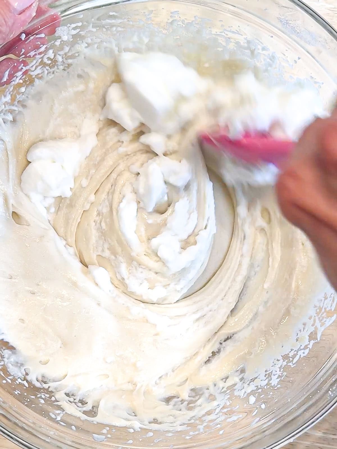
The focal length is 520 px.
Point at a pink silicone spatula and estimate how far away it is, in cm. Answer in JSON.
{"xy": [250, 146], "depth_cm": 30.3}
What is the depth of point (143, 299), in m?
0.36
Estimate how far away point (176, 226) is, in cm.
35.0
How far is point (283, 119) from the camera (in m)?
0.32
